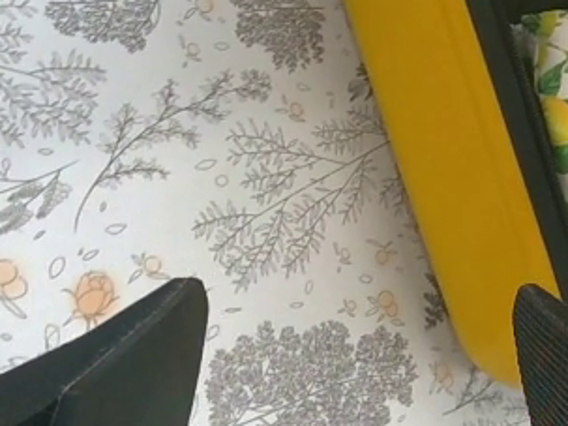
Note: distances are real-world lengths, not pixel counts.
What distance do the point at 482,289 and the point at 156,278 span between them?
0.168 metres

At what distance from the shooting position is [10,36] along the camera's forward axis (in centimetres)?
32.6

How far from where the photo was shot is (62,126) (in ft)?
1.092

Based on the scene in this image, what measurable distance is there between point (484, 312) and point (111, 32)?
236mm

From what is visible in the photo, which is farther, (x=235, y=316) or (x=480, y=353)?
(x=480, y=353)

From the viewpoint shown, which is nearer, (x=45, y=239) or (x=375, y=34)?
(x=45, y=239)

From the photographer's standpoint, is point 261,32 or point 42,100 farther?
point 261,32

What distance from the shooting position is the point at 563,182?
0.328 meters

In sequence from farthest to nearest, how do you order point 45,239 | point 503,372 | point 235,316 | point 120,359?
point 503,372
point 235,316
point 45,239
point 120,359

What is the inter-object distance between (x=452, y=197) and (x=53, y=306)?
201 mm

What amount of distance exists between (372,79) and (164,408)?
316 mm

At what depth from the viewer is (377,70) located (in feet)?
1.334

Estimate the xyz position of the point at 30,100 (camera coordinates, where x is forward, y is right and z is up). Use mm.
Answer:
(327, -108, 48)

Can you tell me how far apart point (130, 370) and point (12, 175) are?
23.3 centimetres

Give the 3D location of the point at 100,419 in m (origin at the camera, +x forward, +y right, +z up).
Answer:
(0.096, -0.023, -0.026)

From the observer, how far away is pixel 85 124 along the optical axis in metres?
0.338

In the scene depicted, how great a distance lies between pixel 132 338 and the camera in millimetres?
110

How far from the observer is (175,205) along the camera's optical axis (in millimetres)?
356

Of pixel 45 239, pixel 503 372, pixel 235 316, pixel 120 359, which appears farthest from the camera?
pixel 503 372

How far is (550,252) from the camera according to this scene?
33.2 cm

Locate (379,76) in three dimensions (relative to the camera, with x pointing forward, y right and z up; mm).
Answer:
(406, 54, 76)

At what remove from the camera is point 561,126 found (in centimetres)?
32.4

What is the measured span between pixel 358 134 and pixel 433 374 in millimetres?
148
